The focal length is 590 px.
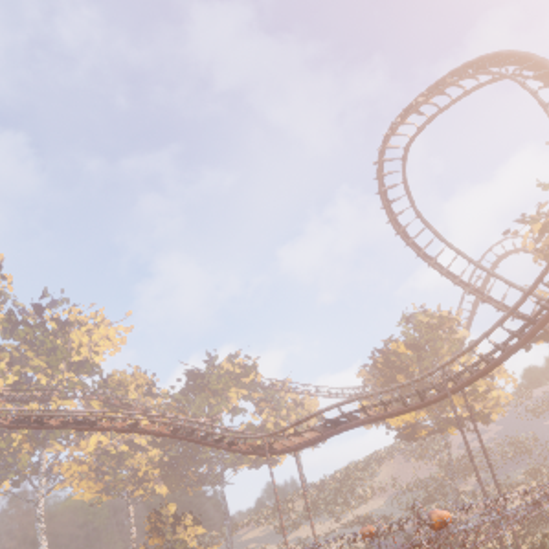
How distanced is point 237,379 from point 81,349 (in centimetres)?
2064

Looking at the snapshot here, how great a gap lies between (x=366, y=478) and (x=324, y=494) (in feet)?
18.0

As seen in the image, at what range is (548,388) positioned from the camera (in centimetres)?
7871

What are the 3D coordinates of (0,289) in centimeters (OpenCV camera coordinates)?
(-3500, 198, 7571)

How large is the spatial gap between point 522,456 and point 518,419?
17.7 m

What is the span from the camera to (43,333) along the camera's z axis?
66231 mm

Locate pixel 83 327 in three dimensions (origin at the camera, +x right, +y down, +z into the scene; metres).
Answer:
(-22.41, 6.34, 69.37)

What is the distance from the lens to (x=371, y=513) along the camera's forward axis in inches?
2227

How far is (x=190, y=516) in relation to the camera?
45343 millimetres

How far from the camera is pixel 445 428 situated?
154 ft

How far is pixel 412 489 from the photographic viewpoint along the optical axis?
58608mm

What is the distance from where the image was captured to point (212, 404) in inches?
2564

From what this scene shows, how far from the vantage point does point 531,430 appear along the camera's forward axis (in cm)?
6391

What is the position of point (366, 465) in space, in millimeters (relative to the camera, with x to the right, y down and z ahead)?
(11756, 24536, 75189)

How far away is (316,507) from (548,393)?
36.1 meters

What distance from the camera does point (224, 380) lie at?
209ft
